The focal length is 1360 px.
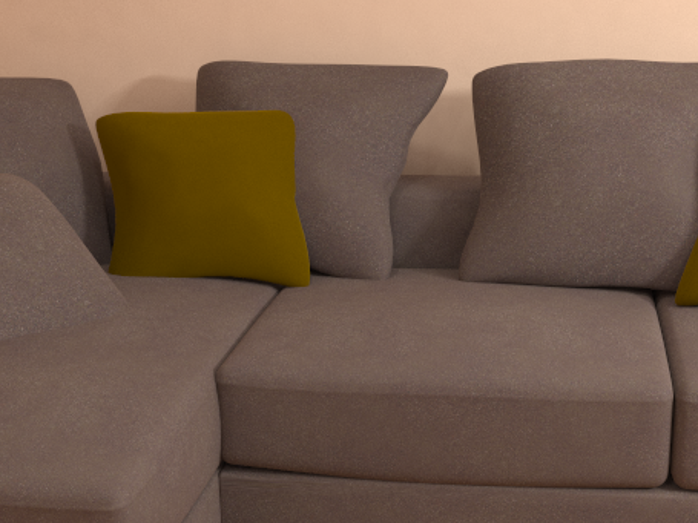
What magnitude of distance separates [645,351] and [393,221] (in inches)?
40.9

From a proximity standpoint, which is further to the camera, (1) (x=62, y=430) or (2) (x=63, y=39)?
(2) (x=63, y=39)

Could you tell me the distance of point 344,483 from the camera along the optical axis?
301cm

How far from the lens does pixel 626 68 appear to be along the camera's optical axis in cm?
366

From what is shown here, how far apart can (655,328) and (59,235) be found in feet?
4.76

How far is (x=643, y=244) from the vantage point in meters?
3.48

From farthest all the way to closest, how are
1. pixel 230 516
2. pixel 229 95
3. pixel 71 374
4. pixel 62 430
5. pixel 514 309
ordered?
pixel 229 95 > pixel 514 309 > pixel 230 516 > pixel 71 374 > pixel 62 430

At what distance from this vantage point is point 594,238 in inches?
138

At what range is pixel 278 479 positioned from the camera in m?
3.03

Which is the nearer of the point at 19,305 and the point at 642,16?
the point at 19,305

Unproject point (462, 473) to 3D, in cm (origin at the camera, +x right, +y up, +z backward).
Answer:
(25, -46, -295)

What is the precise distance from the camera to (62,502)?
2.40 meters

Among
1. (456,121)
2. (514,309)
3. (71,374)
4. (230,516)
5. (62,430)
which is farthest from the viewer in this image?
(456,121)

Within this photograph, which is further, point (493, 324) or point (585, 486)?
point (493, 324)

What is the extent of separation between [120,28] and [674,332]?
6.78ft

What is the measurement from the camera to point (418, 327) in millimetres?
3162

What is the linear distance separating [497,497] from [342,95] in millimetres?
1355

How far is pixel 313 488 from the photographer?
302cm

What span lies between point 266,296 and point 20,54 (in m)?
1.37

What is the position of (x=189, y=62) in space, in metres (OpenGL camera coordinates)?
(-0.50, 0.62, -4.32)

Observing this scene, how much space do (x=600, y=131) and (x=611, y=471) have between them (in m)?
1.01

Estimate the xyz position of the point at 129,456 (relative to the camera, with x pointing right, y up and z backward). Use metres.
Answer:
(-0.41, -0.37, -2.54)

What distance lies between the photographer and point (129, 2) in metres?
4.30
